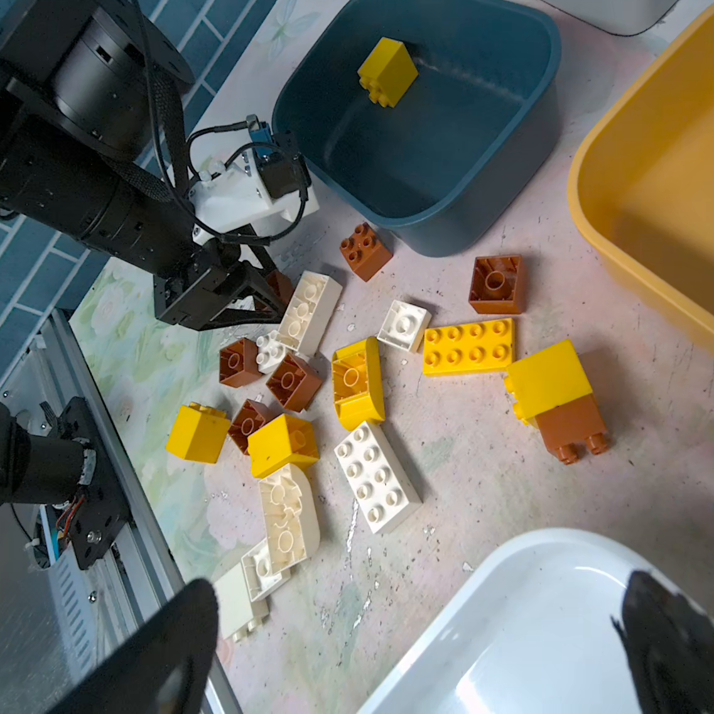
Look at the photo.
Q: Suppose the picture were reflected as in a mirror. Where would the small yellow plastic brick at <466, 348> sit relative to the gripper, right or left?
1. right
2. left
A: 2
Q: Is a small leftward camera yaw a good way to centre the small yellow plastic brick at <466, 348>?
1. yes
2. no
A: 2
